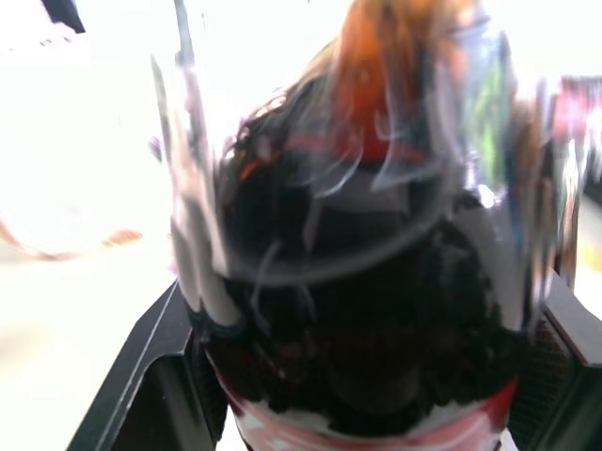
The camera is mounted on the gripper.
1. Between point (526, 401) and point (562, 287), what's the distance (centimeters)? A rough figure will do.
Approximately 2 cm
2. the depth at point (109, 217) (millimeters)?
Approximately 363 mm
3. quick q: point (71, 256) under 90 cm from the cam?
Yep
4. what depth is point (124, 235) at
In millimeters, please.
Approximately 378 mm
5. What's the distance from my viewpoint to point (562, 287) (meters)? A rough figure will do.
Approximately 0.07 m
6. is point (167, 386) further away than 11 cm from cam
Nope
